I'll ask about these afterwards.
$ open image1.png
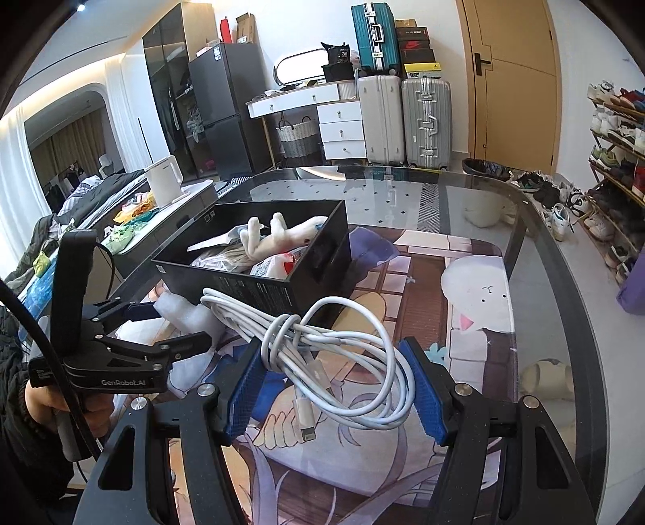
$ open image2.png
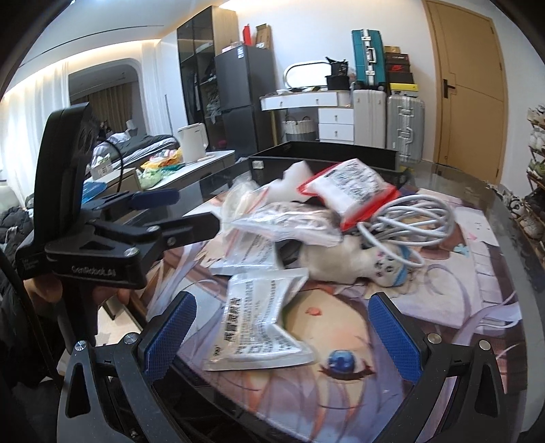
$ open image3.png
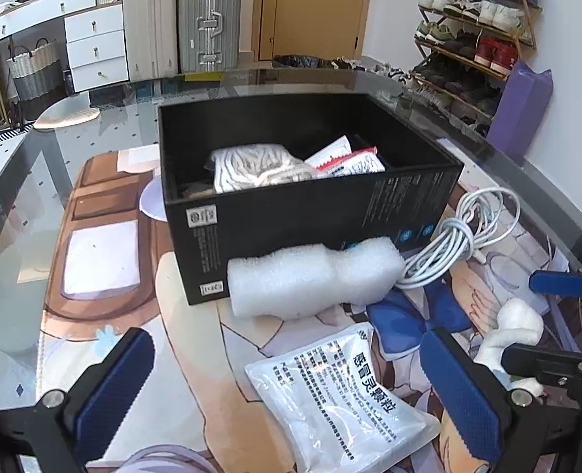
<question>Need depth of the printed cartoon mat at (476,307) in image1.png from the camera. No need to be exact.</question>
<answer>20 cm</answer>
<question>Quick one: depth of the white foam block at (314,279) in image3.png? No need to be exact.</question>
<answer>16 cm</answer>
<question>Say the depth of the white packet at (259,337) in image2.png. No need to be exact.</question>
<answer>12 cm</answer>
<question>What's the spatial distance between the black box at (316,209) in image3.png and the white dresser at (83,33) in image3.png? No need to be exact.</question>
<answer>190 cm</answer>
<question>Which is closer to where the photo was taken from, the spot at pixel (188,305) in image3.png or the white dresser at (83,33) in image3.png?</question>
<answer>The spot at pixel (188,305) in image3.png</answer>
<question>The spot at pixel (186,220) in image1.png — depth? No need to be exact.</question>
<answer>93 cm</answer>
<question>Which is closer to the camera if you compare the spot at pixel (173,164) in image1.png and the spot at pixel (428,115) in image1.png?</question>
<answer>The spot at pixel (173,164) in image1.png</answer>
